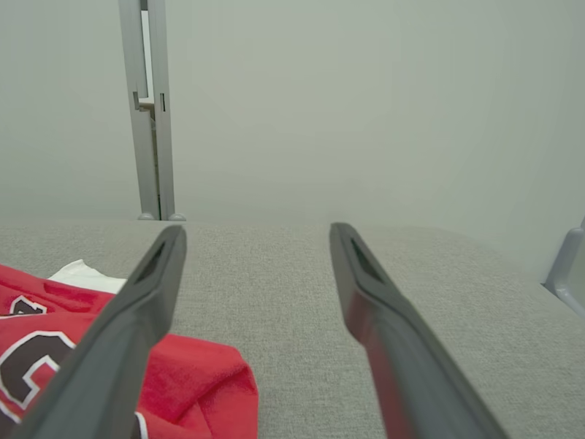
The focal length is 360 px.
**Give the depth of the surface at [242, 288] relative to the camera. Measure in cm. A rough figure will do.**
The camera is 35 centimeters from the surface at [242, 288].

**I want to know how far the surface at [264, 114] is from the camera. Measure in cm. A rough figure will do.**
72 centimeters or so.

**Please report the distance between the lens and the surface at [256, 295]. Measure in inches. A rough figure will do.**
Looks like 14 inches.

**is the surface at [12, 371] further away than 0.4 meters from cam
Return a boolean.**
false

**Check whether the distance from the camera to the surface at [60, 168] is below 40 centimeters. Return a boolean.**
false

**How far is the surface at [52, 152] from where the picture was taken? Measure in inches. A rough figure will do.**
Depth: 27 inches.

